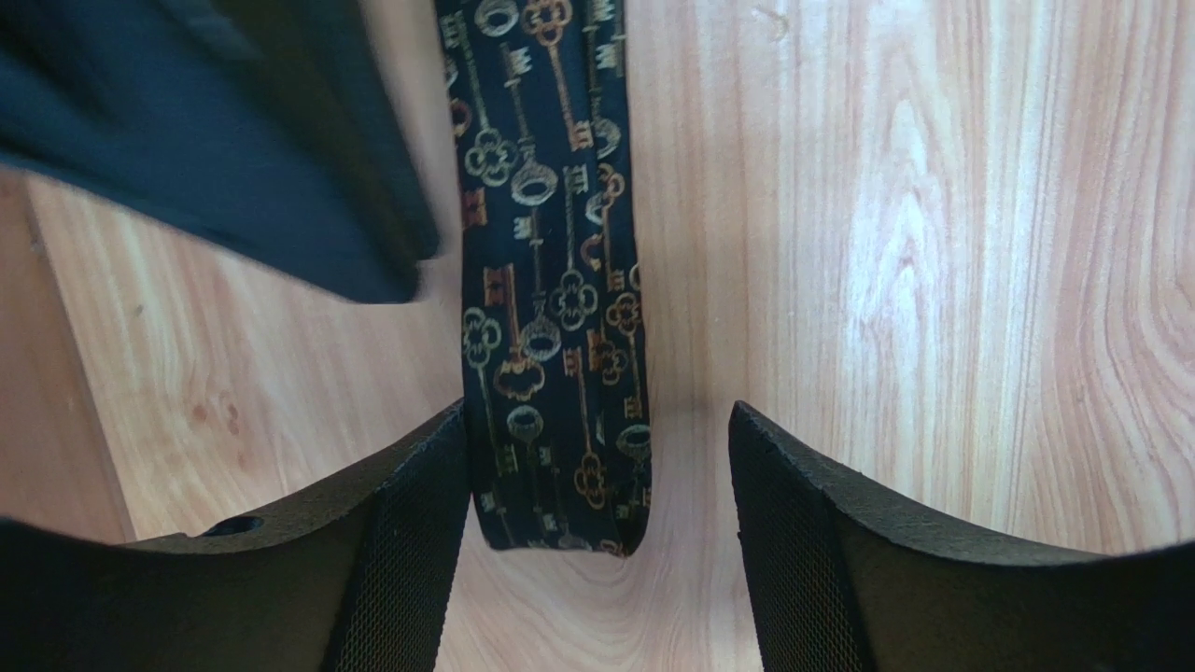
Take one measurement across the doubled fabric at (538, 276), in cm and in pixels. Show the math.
Actual span ≈ 4.0 cm
Edges: (463, 282), (638, 270)
Apparent span = √((638 − 463)² + (282 − 270)²) = 175 px
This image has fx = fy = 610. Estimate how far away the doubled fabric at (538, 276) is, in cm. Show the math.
Distance = focal length × actual span ÷ apparent span = 610 × 4.0 ÷ 175 = 13.9 cm
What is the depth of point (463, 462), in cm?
13.1
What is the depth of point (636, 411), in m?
0.140
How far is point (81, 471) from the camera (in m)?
0.182
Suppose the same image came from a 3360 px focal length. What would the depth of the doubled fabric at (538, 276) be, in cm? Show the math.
Distance = focal length × actual span ÷ apparent span = 3360 × 4.0 ÷ 175 = 76.8 cm
